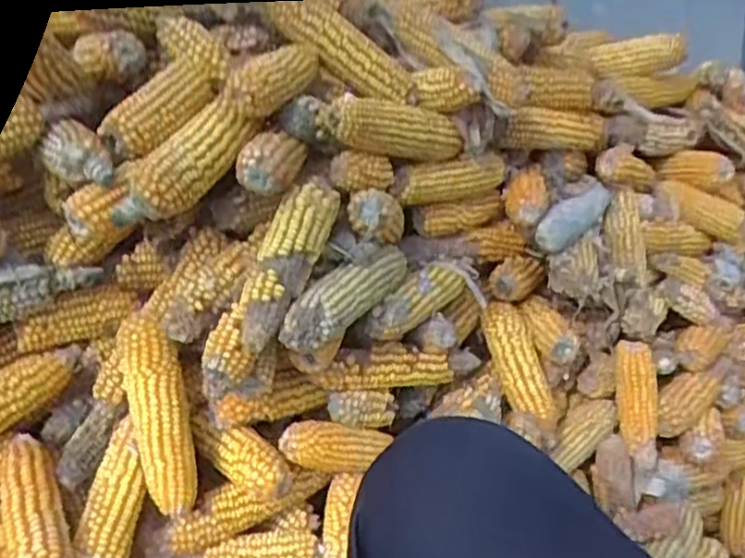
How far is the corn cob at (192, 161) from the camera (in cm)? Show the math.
Opposite edges: (114, 226), (249, 116)
Actual size ~ 14.1 cm
Apparent size = sqrt((249 - 114)**2 + (226 - 116)**2) = 174 px
Focal length ~ 730 px
Depth = focal length * actual size / apparent size = 730 * 14.1 / 174 = 59.2 cm
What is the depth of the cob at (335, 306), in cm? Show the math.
Opposite edges: (284, 345), (397, 247)
Actual size ~ 13.8 cm
Apparent size = sqrt((397 - 284)**2 + (345 - 247)**2) = 150 px
Depth = focal length * actual size / apparent size = 730 * 13.8 / 150 = 67.2 cm
